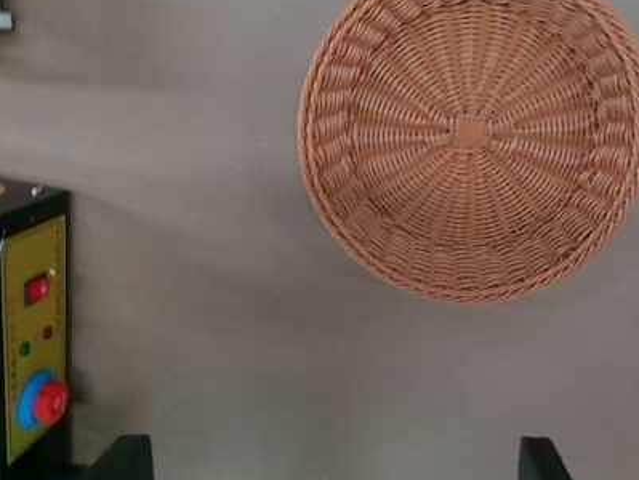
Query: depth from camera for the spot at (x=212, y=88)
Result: 59.9 cm.
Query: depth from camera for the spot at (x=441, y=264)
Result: 57.0 cm.
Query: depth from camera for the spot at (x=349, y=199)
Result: 57.1 cm.
